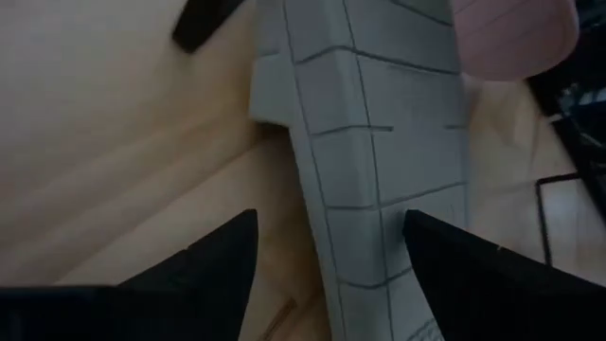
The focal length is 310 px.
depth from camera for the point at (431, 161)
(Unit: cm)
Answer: 12.8cm or so.
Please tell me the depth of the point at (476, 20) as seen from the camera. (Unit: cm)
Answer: Roughly 26.6cm.
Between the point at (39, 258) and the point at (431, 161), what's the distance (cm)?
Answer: Approximately 13.6cm.
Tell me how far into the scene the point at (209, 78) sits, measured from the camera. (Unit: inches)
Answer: Looks like 5.2in.
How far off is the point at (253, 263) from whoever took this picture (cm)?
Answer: Depth: 9.6cm.
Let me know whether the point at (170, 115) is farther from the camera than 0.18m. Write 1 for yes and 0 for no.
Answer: 0
